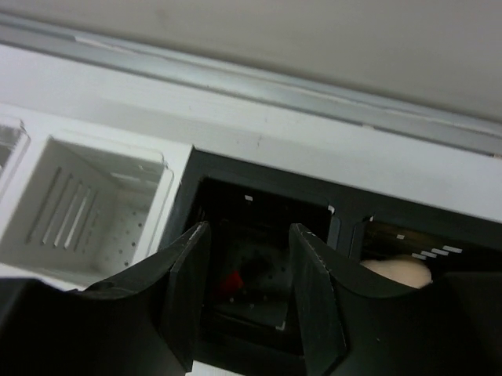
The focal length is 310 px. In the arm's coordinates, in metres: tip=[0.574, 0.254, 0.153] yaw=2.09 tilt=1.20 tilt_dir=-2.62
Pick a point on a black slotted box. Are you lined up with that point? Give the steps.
Black slotted box: pixel (259, 168)
Where the gripper would land if lowered vertically: (249, 260)
Gap right in the image ≈ 0.006 m
Gap up in the image ≈ 0.039 m
Image right, in the arm's axes = (cos(yaw), sin(yaw)) = (cos(2.09), sin(2.09)) = (-0.496, 0.868)
Image up, in the arm's axes = (-sin(yaw), cos(yaw)) = (-0.868, -0.496)
Move = gap right × image right + gap up × image up = 0.006 × (-0.496, 0.868) + 0.039 × (-0.868, -0.496) = (-0.037, -0.014) m
New position = tip + move = (0.574, 0.254) + (-0.037, -0.014) = (0.537, 0.240) m
Distance to move = √((-0.037)² + (-0.014)²) = 0.040 m
Lined up (within 0.02 m)? 0.040 ≥ 0.02, so no
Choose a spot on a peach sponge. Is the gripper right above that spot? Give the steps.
Peach sponge: pixel (396, 269)
Where the gripper would land if lowered vertically: (249, 260)
Gap right in the image ≈ 0.099 m
Gap up in the image ≈ -0.013 m
Image right, in the arm's axes = (cos(yaw), sin(yaw)) = (cos(2.09), sin(2.09)) = (-0.496, 0.868)
Image up, in the arm's axes = (-sin(yaw), cos(yaw)) = (-0.868, -0.496)
Move = gap right × image right + gap up × image up = 0.099 × (-0.496, 0.868) + (-0.013) × (-0.868, -0.496) = (-0.038, 0.092) m
New position = tip + move = (0.574, 0.254) + (-0.038, 0.092) = (0.536, 0.346) m
Distance to move = √((-0.038)² + 0.092²) = 0.100 m
Lined up (within 0.02 m)? 0.100 ≥ 0.02, so no
